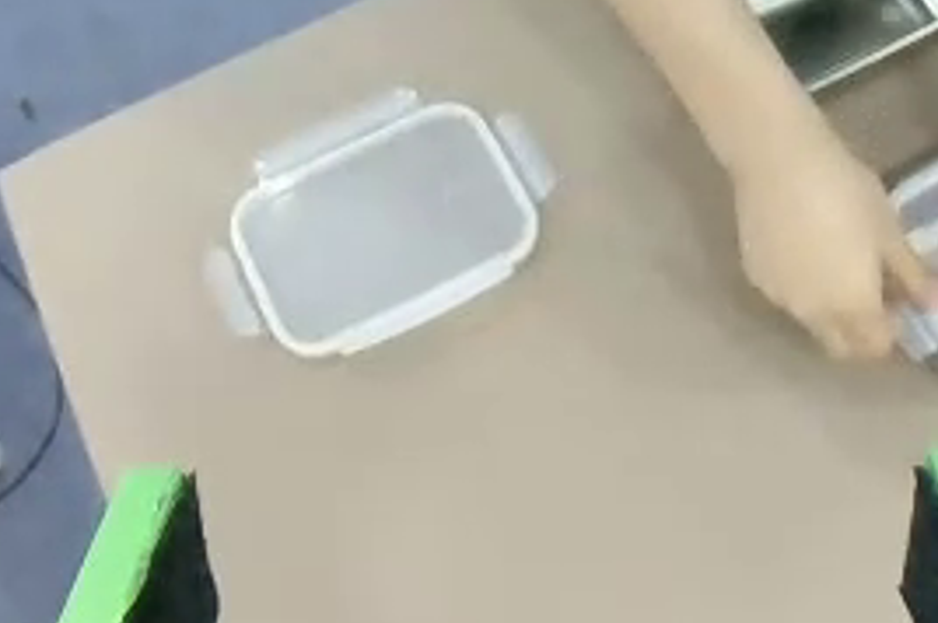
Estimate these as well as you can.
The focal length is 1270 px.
What's the depth of the container at column 393, row 215 in this frame? Tell me briefly.
827 millimeters.
